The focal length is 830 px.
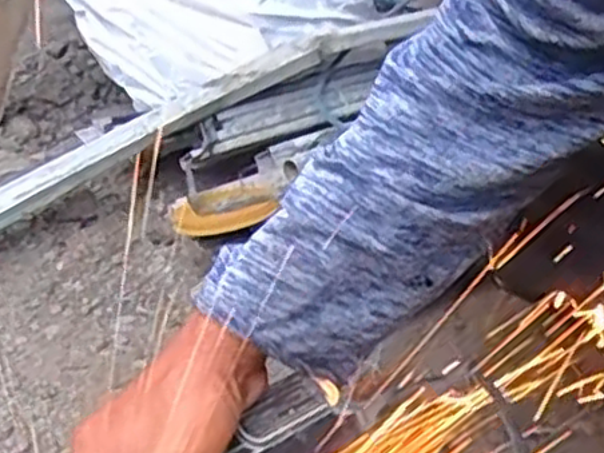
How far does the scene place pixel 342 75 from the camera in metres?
1.037

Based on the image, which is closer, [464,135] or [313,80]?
[464,135]

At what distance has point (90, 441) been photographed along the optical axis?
1.458 feet

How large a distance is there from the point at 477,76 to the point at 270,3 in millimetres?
616

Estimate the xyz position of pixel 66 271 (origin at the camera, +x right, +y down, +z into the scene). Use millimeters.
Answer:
(-253, 48, 891)

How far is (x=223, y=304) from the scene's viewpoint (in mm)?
432

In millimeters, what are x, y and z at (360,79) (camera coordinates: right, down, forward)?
(74, -188, 1052)

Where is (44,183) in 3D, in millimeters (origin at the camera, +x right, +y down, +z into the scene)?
(-280, -47, 895)

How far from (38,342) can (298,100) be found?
1.364ft

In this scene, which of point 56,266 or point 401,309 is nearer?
point 401,309

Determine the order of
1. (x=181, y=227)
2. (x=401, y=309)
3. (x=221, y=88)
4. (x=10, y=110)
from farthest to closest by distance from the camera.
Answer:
(x=10, y=110) > (x=221, y=88) > (x=181, y=227) > (x=401, y=309)

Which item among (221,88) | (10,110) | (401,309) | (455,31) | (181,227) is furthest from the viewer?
(10,110)

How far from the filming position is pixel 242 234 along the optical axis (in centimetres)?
78.5

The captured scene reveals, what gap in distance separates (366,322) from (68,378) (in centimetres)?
38.3

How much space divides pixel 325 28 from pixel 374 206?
25.43 inches

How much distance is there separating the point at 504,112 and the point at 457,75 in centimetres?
3.1

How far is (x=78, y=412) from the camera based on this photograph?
72.7cm

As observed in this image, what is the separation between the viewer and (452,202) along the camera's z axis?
44.0cm

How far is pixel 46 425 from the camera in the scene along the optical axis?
28.00 inches

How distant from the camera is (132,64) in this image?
0.967 metres

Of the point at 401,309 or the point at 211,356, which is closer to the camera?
the point at 211,356

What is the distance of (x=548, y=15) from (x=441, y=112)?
0.070 m

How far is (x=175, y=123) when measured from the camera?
93.0cm
